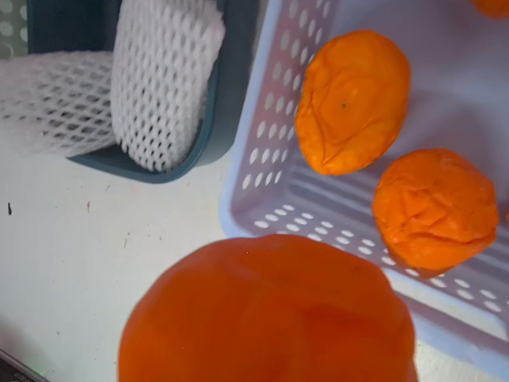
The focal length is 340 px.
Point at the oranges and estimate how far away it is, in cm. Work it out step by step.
Location: (433, 208)
Edges: (405, 155), (464, 260)
Span in the image = √((464 − 405)² + (260 − 155)²) = 120 px
True span ≈ 5.9 cm
Depth = focal length × true span ÷ span in the image = 340 × 5.9 ÷ 120 = 16.7 cm
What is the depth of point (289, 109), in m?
0.211
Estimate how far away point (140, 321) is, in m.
0.069
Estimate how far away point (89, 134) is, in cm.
24.2
